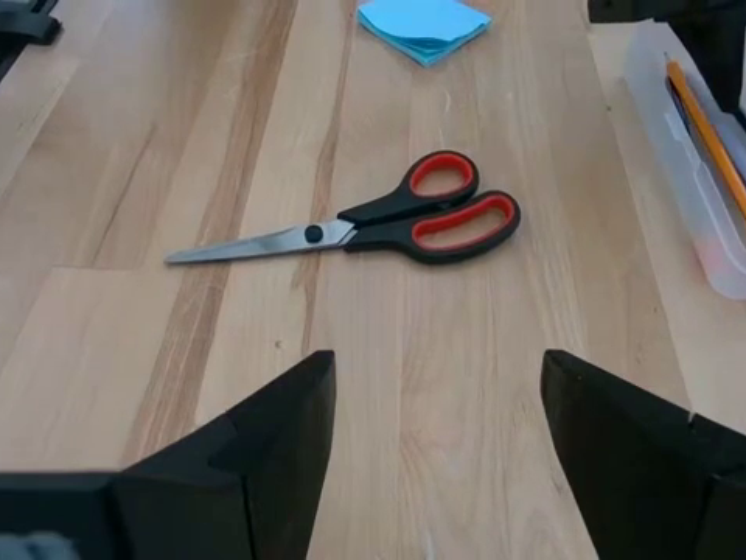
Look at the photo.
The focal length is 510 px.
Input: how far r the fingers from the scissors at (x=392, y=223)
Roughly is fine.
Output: Distance from the claw tips to the scissors at (x=392, y=223) is estimated at 7 inches.
